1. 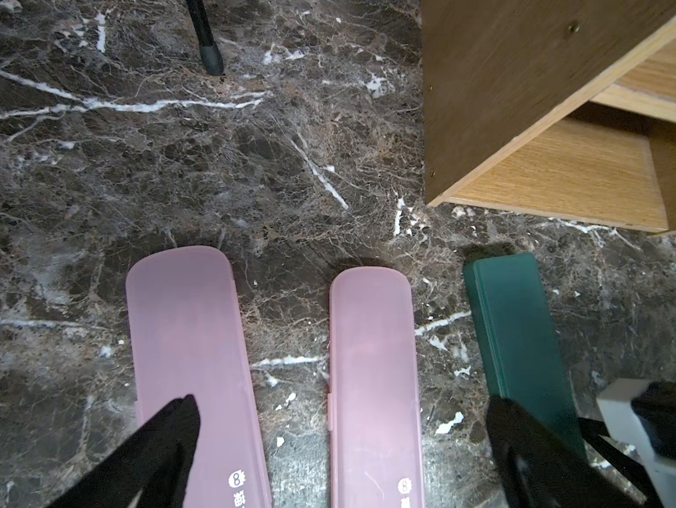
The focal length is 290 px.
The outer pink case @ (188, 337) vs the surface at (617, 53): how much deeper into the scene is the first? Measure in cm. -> Just about 9.6 centimeters.
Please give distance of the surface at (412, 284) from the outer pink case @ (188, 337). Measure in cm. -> Somewhere around 19.6 centimeters.
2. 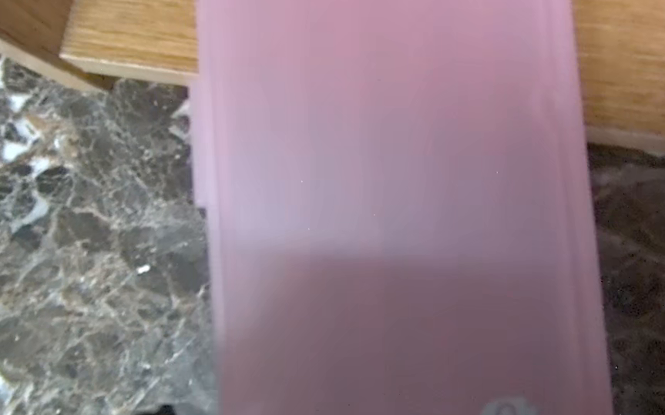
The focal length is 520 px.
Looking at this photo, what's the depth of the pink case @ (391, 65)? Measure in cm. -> Roughly 11.1 centimeters.
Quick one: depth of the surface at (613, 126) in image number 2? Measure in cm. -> It's about 10.8 centimeters away.
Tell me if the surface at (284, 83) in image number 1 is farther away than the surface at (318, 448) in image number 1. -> yes
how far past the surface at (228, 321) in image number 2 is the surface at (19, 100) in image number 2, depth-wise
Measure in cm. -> That's about 6.3 centimeters.
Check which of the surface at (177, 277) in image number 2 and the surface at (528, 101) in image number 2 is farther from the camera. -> The surface at (177, 277) in image number 2 is the farther one.
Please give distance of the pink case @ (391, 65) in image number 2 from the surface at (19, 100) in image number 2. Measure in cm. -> About 12.2 centimeters, straight-line.
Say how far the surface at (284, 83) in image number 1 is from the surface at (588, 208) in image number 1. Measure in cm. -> The distance is about 35.9 centimeters.
